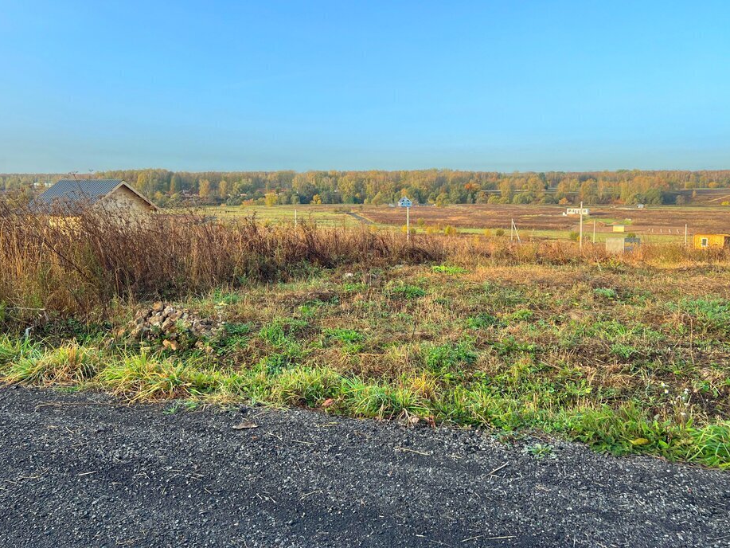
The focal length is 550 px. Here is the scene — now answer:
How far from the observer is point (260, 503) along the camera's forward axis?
7.55ft

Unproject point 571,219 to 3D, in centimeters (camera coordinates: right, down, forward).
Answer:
(2214, -586, 5992)

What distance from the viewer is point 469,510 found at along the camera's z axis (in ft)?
7.39

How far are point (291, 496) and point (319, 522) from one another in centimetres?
24

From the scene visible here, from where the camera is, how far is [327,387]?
381 centimetres

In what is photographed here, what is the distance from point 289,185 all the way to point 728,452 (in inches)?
1146

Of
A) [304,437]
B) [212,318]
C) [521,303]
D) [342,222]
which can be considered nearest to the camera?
[304,437]

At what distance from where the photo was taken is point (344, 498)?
2348 mm

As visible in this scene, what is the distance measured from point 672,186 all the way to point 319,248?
224ft

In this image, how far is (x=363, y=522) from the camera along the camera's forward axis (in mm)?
2170

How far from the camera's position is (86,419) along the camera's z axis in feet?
10.6

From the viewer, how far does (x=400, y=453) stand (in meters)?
2.80

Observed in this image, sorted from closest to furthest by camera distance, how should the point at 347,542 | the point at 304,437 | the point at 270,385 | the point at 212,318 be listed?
the point at 347,542 < the point at 304,437 < the point at 270,385 < the point at 212,318

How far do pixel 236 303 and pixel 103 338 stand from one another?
2829 millimetres

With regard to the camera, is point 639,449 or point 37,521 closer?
point 37,521

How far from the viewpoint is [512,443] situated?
293 centimetres

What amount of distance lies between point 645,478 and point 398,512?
1.16m

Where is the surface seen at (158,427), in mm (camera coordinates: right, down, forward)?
(-1171, 866, 3104)

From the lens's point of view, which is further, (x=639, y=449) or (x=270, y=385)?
(x=270, y=385)

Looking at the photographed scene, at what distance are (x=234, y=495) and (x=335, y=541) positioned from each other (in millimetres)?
553

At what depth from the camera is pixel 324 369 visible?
13.8ft

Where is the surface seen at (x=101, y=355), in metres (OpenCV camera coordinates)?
(-2.17, 0.67, 4.51)

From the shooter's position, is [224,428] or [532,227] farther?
[532,227]
